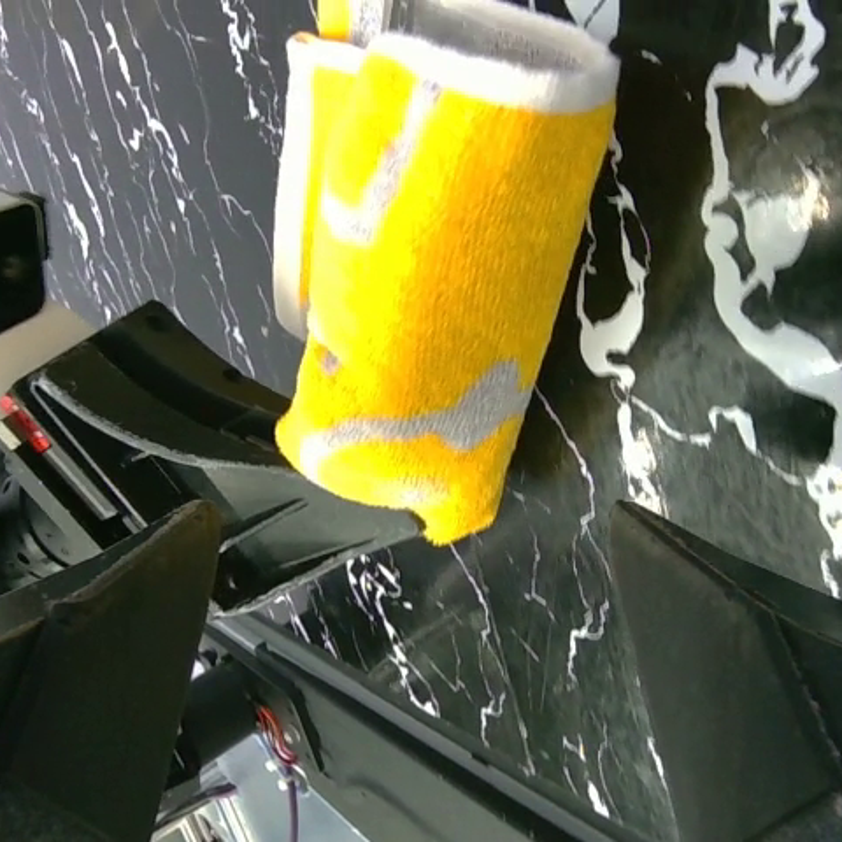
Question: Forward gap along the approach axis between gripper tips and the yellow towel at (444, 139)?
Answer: 39 mm along the approach axis.

